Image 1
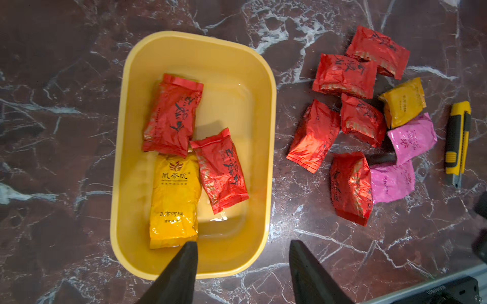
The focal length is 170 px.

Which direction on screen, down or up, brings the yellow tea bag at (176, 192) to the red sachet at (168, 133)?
up
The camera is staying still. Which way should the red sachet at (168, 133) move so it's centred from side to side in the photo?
right
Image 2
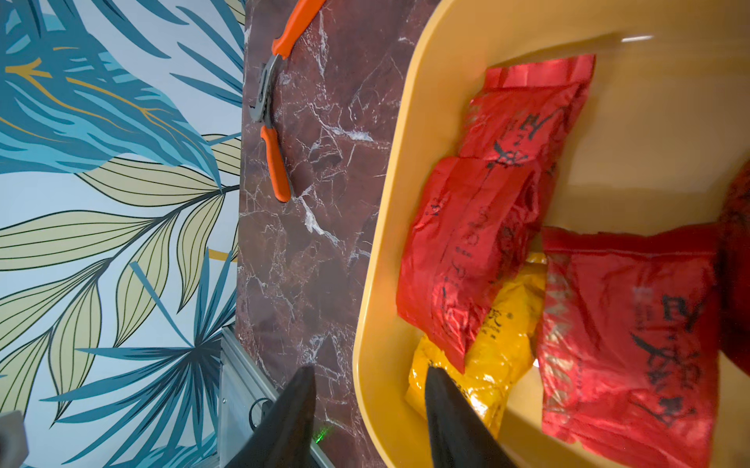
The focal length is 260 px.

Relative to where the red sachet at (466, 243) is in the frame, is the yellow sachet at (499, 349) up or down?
down
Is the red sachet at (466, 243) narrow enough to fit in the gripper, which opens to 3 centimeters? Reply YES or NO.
NO
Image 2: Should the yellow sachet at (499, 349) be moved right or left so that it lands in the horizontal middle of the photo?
left
